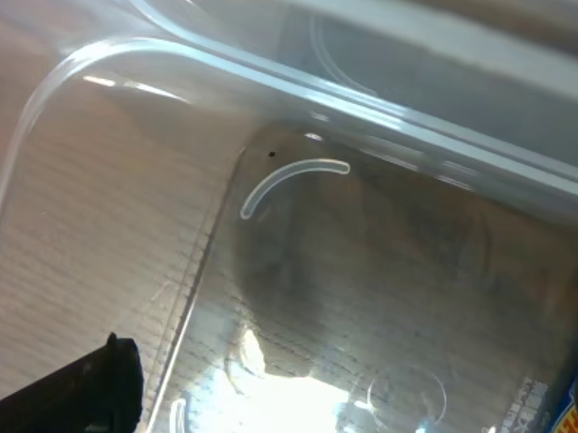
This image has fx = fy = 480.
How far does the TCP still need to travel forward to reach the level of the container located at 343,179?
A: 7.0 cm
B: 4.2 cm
B
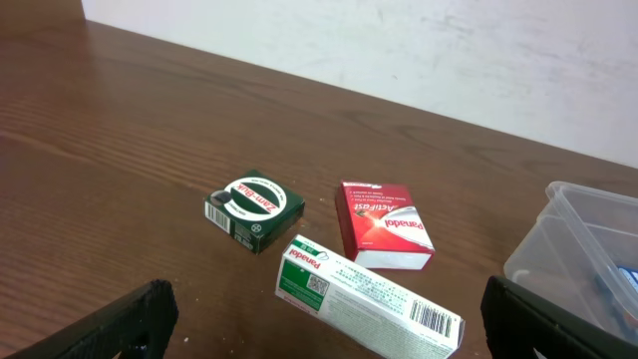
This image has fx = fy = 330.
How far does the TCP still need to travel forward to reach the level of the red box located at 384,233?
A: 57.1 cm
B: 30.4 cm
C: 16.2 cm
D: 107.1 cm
C
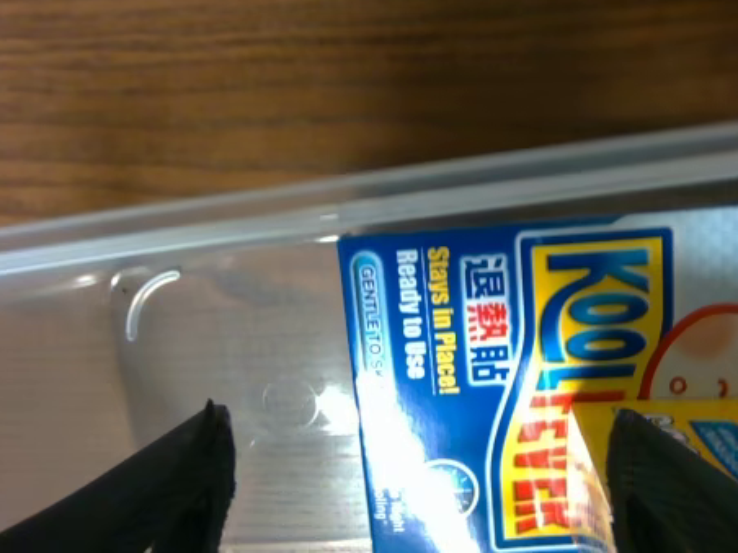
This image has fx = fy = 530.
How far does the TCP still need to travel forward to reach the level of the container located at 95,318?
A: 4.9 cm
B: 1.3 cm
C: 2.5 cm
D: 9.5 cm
D
